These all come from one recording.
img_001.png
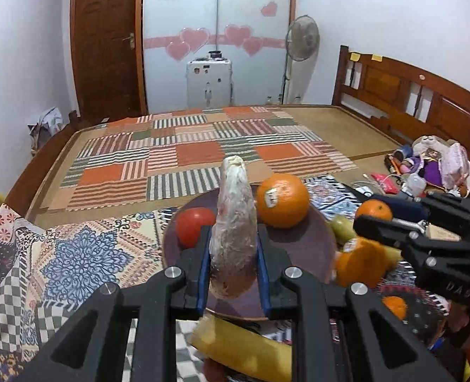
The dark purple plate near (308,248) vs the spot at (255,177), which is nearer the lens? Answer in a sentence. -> In the comparison between the dark purple plate near (308,248) and the spot at (255,177), the closer to the camera is the dark purple plate near (308,248).
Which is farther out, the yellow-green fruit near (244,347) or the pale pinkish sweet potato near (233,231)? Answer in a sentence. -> Of the yellow-green fruit near (244,347) and the pale pinkish sweet potato near (233,231), the more distant from the viewpoint is the yellow-green fruit.
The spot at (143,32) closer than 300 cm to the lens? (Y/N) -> Y
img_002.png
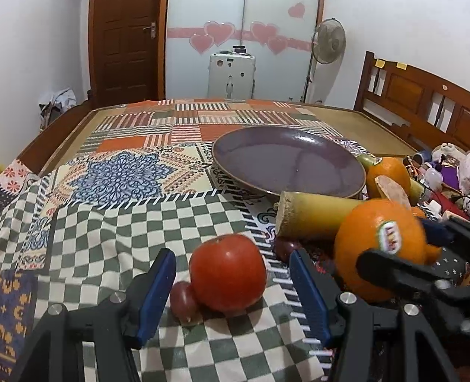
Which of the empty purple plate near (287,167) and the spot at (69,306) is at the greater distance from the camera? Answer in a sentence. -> In terms of distance to the camera, between the empty purple plate near (287,167) and the spot at (69,306) the larger belongs to the empty purple plate near (287,167).
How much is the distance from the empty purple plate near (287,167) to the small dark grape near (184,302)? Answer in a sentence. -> The segment joining the empty purple plate near (287,167) and the small dark grape near (184,302) has a length of 20.9 cm.
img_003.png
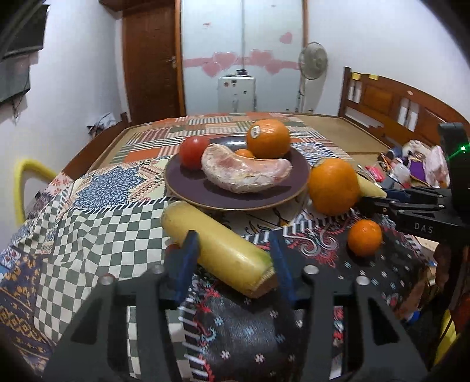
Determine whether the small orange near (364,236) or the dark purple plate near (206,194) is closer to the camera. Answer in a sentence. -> Between the small orange near (364,236) and the dark purple plate near (206,194), the one closer to the camera is the small orange.
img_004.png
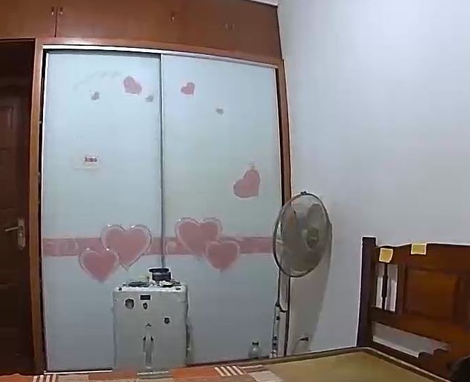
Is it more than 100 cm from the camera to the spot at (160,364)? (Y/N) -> Y
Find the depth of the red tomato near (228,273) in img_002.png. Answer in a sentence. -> The red tomato near (228,273) in img_002.png sits 11.7 cm from the camera.
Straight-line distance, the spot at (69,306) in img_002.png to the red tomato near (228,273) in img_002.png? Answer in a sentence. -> Going straight from the spot at (69,306) in img_002.png to the red tomato near (228,273) in img_002.png covers 11.5 cm.
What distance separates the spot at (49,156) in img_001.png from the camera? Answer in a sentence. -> Seen from the camera, the spot at (49,156) in img_001.png lies at a depth of 68.1 cm.
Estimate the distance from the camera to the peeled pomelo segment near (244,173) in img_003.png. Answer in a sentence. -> The range from the camera to the peeled pomelo segment near (244,173) in img_003.png is 19.6 cm.
